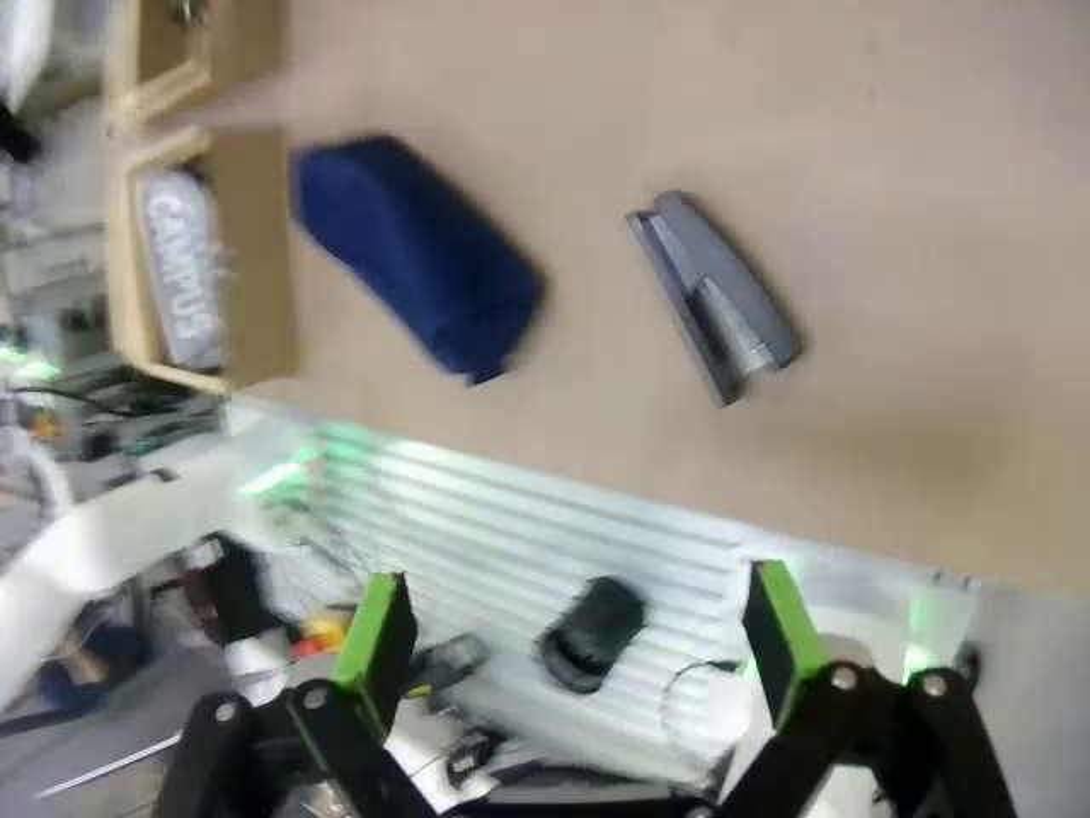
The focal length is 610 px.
Q: Sliding the camera sideways to get the stapler out of the shot quickest, which way should it move, right or left?
A: Left.
Q: Someone directly behind the camera, looking where it looks, wants to face the box seen at 244,162. Should they turn left or right?
A: Left.
